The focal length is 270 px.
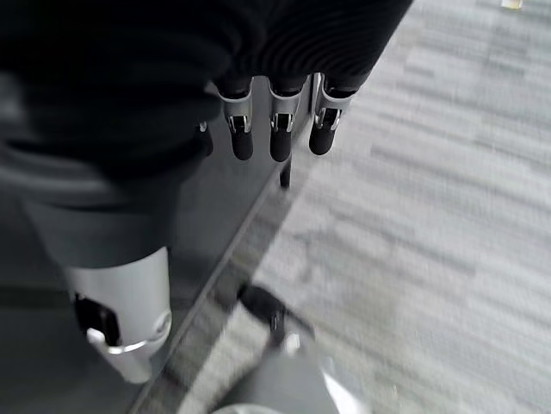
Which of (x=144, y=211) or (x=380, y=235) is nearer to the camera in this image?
(x=144, y=211)

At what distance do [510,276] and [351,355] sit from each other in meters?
0.36

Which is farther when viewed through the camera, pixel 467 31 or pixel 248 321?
pixel 467 31

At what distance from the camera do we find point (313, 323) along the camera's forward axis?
0.56 m

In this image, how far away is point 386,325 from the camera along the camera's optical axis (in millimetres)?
545

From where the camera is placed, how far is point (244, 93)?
0.13 m

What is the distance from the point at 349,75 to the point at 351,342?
1.816 feet

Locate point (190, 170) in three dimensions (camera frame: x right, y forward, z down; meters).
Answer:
(-0.019, 0.070, -0.013)

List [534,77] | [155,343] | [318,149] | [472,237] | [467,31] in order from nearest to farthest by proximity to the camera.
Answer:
1. [155,343]
2. [318,149]
3. [472,237]
4. [534,77]
5. [467,31]

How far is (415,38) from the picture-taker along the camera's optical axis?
32.72 inches

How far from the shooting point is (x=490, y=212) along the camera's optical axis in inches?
23.69

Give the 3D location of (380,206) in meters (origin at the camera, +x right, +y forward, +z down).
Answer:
(0.277, 0.637, -0.031)

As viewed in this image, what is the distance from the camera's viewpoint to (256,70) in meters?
0.09

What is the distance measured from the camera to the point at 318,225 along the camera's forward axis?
63.9 cm

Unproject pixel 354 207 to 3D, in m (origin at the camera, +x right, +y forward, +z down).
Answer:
(0.219, 0.645, -0.030)

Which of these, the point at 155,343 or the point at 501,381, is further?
the point at 501,381

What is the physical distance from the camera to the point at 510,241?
574mm

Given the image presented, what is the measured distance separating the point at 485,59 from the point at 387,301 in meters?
0.76

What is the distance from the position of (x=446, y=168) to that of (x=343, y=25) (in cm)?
72.2

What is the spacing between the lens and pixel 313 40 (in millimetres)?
76

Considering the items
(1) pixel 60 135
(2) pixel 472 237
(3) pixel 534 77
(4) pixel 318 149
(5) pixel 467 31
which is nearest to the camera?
(1) pixel 60 135

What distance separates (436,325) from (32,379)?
621 millimetres

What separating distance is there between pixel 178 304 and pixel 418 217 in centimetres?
54.9
